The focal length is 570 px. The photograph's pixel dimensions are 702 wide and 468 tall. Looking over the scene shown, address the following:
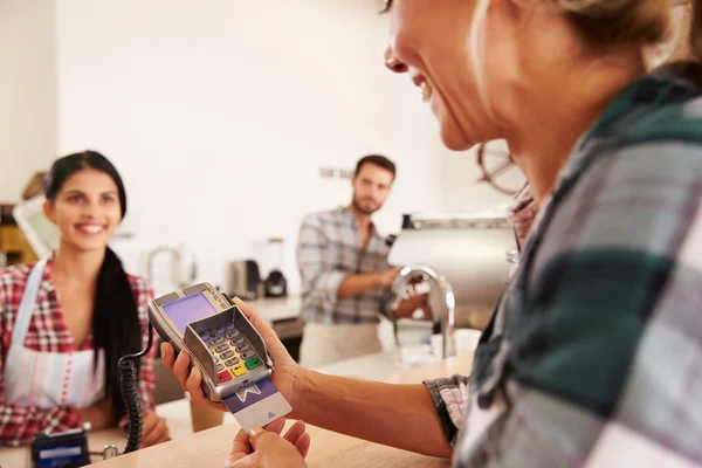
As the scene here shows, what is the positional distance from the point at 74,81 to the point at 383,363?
2.34 metres

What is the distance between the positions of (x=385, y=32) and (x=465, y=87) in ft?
15.6

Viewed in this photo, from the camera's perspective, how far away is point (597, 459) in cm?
33

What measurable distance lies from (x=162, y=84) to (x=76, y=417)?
97.0 inches

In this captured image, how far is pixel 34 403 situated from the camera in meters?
1.60

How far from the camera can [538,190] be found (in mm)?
559

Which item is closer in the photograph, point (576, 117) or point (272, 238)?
point (576, 117)

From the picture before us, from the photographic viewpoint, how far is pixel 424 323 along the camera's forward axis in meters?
2.15

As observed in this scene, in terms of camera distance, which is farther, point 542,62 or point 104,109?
point 104,109

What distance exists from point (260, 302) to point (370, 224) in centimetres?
123

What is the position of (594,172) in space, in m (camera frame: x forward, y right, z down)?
(0.36, 0.16, -0.04)

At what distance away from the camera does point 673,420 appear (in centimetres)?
31

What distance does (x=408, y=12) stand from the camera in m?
0.54

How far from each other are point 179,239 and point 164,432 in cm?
234

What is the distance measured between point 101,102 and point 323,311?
174 cm

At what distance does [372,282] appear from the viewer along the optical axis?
8.87ft

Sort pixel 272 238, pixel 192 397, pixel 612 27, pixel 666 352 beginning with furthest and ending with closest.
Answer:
pixel 272 238 > pixel 192 397 > pixel 612 27 > pixel 666 352

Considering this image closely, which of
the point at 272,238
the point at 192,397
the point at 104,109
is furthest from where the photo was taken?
the point at 272,238

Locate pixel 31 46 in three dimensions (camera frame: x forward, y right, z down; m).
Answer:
(3.25, -1.82, -1.07)

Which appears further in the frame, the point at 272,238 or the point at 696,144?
the point at 272,238

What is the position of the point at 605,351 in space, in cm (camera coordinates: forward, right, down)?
(32, 14, 7)

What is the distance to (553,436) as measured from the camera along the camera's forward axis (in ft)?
1.12

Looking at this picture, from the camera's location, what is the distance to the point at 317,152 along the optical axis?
455 cm
